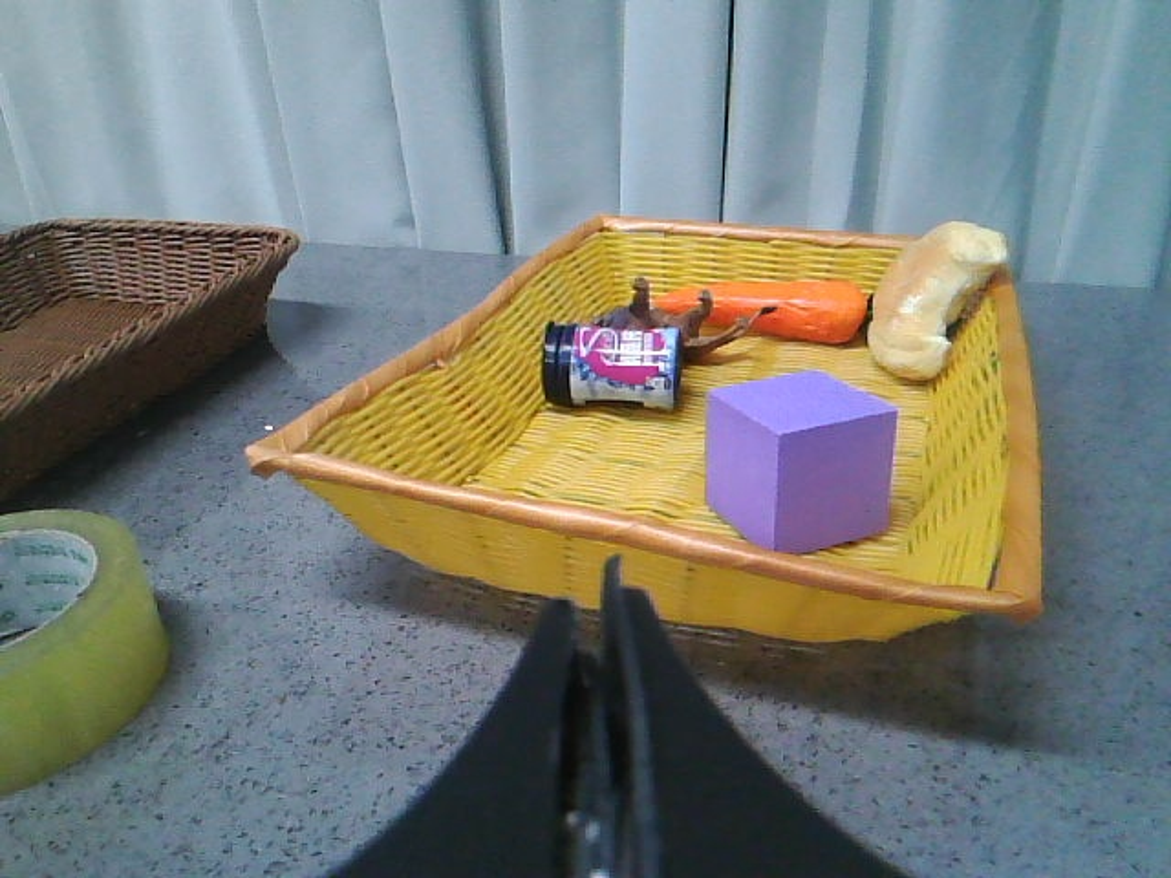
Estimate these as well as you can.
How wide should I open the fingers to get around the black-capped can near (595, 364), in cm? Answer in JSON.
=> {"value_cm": 4.1}
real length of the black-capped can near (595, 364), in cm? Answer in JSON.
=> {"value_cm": 7.8}
